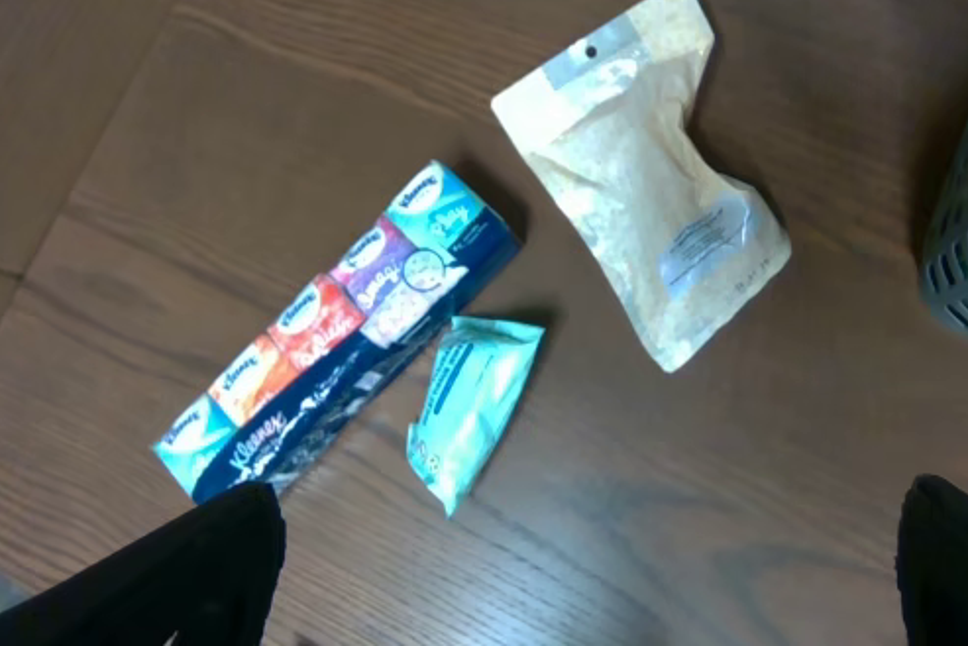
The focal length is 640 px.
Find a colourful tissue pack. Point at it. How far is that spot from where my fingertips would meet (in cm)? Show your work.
Where the fingertips would meet: at (536, 519), depth: about 9.5 cm
Colourful tissue pack: at (366, 315), depth: about 40.2 cm
Ahead = object depth - fingertip depth = 40.2 - 9.5 = 30.7 cm
Right of the fingertips: about -11.0 cm
Down from the fingertips: about -2.0 cm
Straight-line distance = sqrt(ahead^2 + right^2 + down^2) = sqrt(30.7^2 + (-11.0)^2 + (-2.0)^2) = 32.7 cm
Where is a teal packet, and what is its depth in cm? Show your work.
Location: (484, 362)
Edge pixels: (432, 489), (499, 320)
Apparent size = sqrt((499 - 432)^2 + (489 - 320)^2) = 182 px
Physical size: about 11.5 cm
Distance = focal length * physical size / apparent size = 640 * 11.5 / 182 = 40.4 cm
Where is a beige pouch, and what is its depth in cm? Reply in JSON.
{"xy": [680, 230], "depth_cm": 39.6}
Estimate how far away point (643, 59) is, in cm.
43.3
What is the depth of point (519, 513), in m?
0.423
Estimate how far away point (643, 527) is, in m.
0.409
